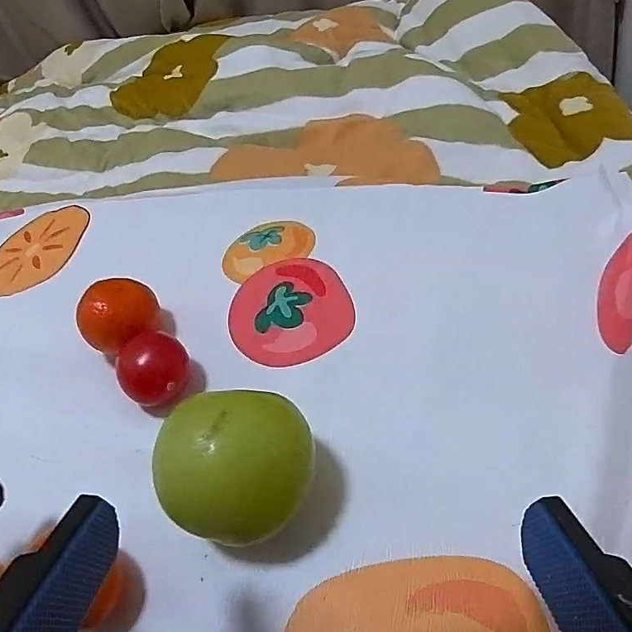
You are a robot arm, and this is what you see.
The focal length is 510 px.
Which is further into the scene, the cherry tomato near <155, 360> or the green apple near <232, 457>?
The cherry tomato
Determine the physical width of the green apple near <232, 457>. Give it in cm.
5.0 cm
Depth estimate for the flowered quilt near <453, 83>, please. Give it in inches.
24.0 in
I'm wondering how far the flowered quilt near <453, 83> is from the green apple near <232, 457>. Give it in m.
0.660 m
